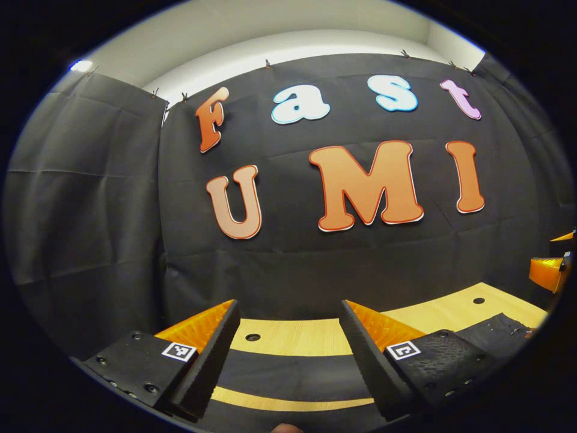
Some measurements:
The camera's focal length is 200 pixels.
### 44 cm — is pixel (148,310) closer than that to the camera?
No.

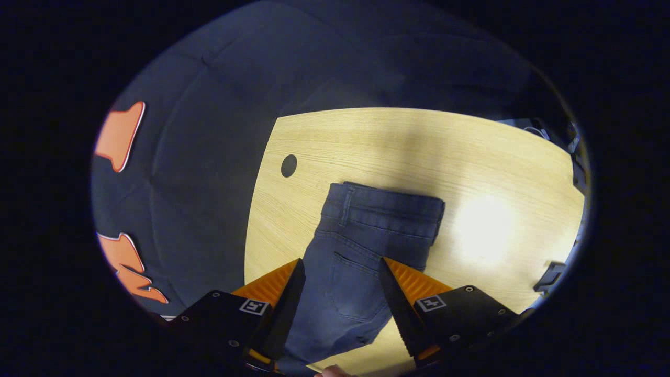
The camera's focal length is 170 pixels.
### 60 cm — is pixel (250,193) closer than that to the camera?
Yes.

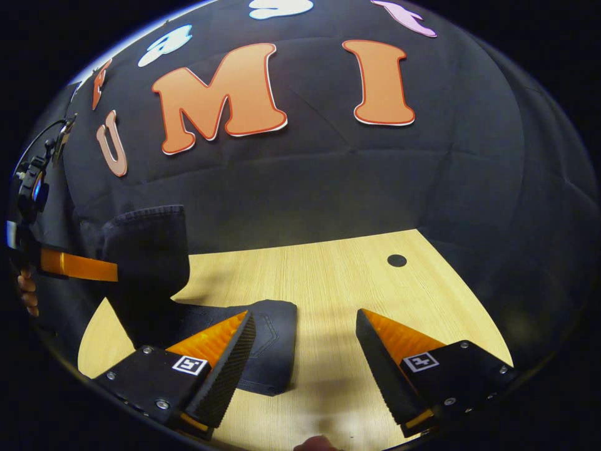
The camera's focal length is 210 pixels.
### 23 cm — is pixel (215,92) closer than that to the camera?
No.

